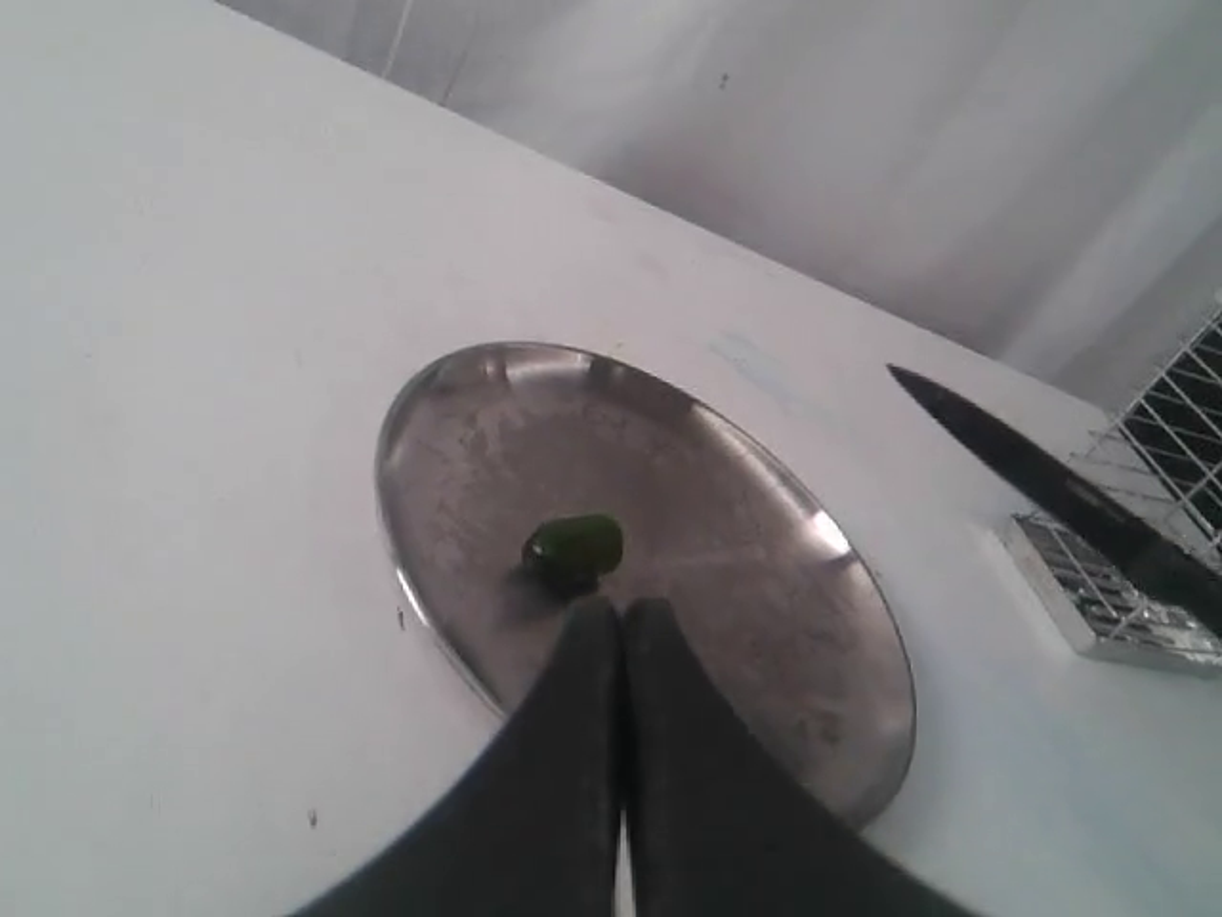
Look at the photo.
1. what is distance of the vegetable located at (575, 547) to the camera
The estimated depth of the vegetable located at (575, 547) from the camera is 35.5 cm.
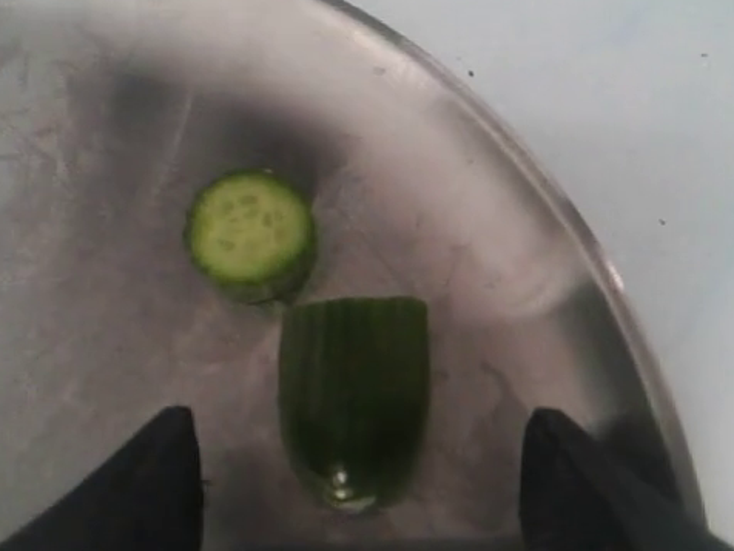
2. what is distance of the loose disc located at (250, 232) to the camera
The estimated depth of the loose disc located at (250, 232) from the camera is 13.5 cm.
